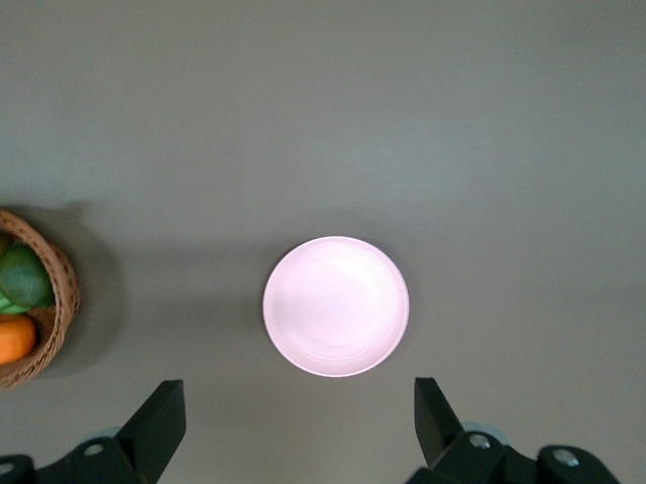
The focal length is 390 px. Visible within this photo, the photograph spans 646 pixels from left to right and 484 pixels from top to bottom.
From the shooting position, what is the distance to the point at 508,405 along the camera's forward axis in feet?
1.870

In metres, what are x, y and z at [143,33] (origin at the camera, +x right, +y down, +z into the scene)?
(-0.245, -0.283, 0.522)

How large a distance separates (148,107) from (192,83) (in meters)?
0.069

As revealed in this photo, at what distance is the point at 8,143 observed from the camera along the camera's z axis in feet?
1.766

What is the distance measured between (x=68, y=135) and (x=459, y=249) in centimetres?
56.8

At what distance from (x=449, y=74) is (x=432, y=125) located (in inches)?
2.81

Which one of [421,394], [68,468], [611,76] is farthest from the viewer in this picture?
[611,76]

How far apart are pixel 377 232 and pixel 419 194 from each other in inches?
3.09

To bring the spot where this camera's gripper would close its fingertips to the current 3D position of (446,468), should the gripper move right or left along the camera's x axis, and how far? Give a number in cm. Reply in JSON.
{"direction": "right", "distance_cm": 4.0}

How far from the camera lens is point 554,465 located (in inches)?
3.65

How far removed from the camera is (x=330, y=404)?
0.573 m

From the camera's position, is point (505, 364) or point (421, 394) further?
point (505, 364)

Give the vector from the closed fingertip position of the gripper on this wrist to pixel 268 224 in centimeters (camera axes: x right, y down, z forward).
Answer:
(-6.8, -8.7, 38.2)

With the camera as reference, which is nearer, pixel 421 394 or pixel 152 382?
pixel 421 394

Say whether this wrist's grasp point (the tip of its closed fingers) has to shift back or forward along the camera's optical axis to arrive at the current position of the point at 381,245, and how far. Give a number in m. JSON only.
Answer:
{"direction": "forward", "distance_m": 0.383}

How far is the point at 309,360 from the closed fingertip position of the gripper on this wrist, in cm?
40.1

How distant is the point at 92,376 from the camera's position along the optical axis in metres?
0.574

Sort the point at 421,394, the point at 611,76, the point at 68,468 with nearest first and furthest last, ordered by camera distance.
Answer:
the point at 68,468
the point at 421,394
the point at 611,76

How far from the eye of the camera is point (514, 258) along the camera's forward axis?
1.795 ft

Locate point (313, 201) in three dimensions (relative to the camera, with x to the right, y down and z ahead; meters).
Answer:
(-0.017, -0.059, 0.542)

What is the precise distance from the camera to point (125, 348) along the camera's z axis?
0.568 m

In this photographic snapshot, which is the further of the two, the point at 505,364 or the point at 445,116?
the point at 505,364

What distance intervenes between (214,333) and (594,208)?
1.850 ft

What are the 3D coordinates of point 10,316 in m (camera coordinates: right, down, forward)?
(-0.425, 0.098, 0.522)

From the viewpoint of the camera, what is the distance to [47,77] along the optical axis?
0.529m

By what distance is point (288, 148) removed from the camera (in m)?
0.535

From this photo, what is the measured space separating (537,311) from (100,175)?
647 millimetres
